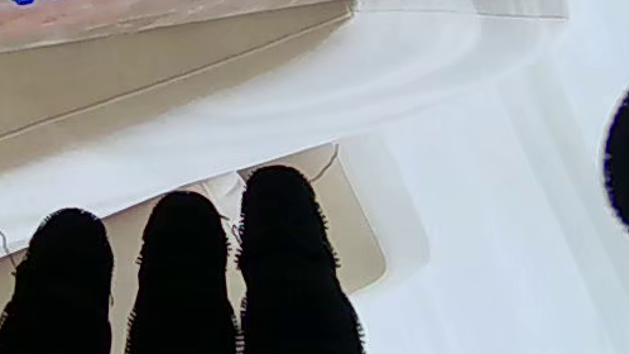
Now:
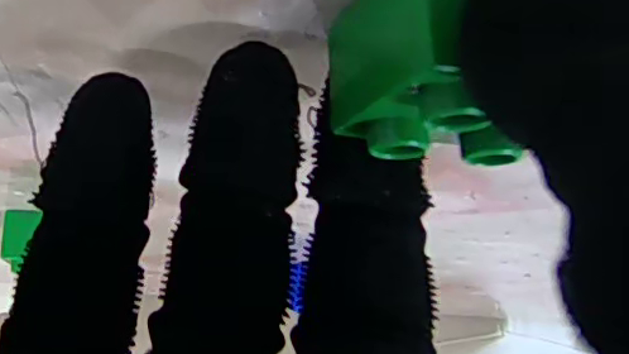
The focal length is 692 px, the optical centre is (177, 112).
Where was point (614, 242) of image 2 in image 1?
on the gripper
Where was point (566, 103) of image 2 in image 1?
on the gripper
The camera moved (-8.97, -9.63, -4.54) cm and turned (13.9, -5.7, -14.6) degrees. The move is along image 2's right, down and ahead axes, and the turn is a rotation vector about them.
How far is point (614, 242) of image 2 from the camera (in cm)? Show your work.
Match in image 1: it moves with the camera, so can't triangulate
Depth ~ 6.3 cm
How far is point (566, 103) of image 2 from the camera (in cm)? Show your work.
Match in image 1: it moves with the camera, so can't triangulate
Depth ~ 7.1 cm
